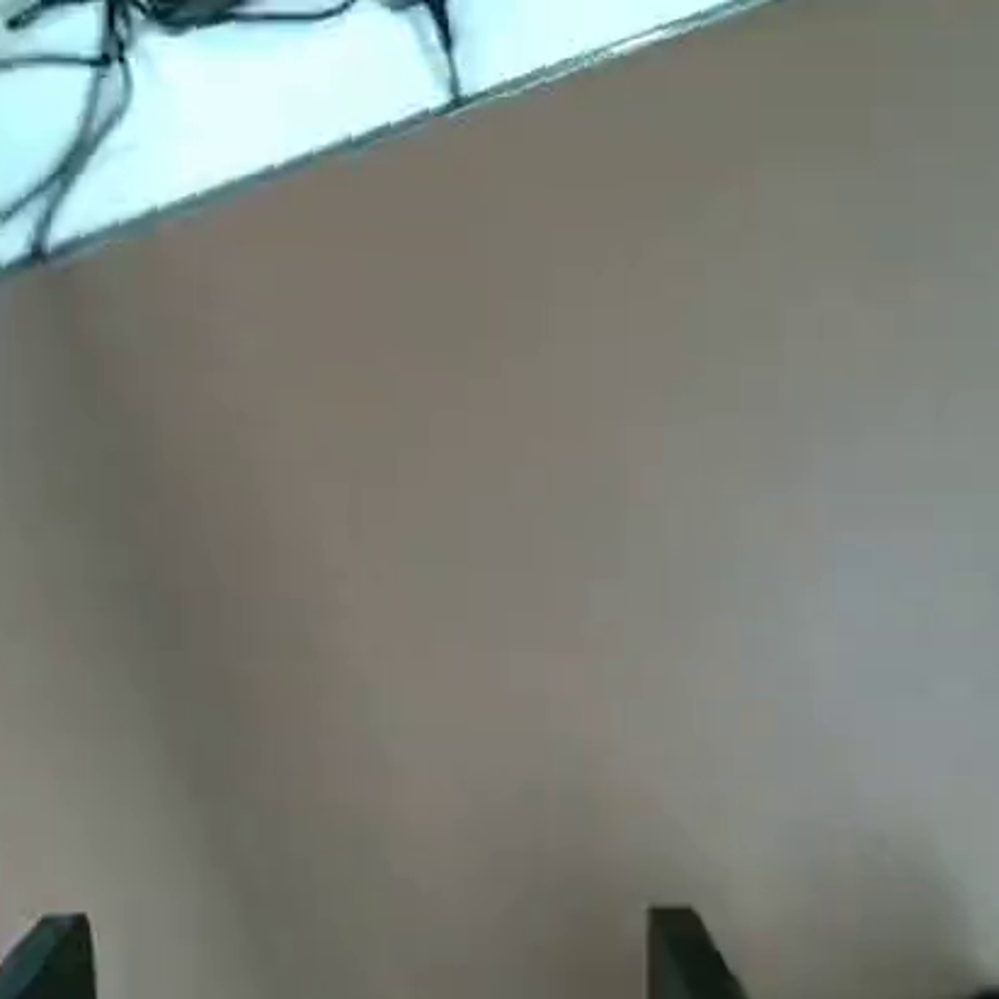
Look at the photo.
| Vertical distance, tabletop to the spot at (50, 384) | 0.0 centimeters |
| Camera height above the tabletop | 55.1 centimeters |
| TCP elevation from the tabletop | 39.7 centimeters |
